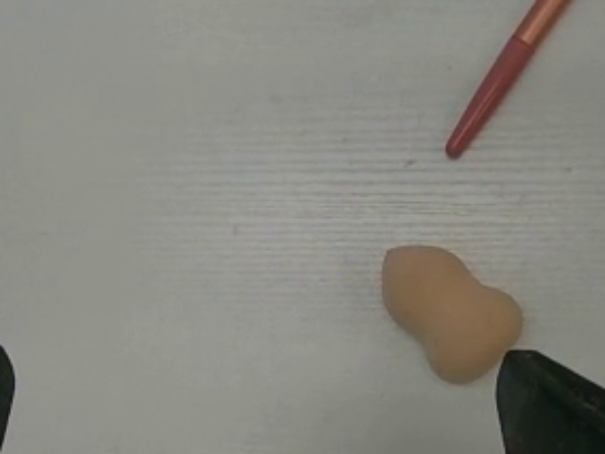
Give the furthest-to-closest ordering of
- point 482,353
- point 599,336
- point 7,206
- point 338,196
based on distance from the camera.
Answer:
point 7,206 > point 338,196 > point 599,336 > point 482,353

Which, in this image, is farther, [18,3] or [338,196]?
[18,3]

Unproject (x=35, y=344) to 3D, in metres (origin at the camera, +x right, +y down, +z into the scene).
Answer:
(-0.113, 0.050, 0.346)

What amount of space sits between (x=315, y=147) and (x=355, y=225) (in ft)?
0.117

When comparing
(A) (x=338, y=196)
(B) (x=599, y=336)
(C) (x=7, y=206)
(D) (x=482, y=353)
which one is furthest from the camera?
(C) (x=7, y=206)

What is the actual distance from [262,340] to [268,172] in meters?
0.068

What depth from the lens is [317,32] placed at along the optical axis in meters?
0.341

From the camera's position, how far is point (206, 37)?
1.142ft

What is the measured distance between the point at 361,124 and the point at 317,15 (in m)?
0.049

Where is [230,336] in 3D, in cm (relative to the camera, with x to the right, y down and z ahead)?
(-2.9, 4.4, 33.3)

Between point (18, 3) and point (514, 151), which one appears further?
point (18, 3)

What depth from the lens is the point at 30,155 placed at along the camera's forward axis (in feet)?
1.165

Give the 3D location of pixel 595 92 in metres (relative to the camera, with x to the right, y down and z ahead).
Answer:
(0.112, -0.051, 0.321)

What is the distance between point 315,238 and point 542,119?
0.099 meters

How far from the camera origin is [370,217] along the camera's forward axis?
12.96 inches

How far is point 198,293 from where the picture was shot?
33.7 centimetres

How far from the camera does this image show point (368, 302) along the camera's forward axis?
32.6 cm

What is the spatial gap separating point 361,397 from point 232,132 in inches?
4.68

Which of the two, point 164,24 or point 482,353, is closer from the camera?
point 482,353

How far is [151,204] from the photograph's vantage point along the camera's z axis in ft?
1.129

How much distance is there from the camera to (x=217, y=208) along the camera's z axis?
33.9 centimetres

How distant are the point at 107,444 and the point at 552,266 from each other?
0.629 ft

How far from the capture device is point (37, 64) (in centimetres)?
35.9
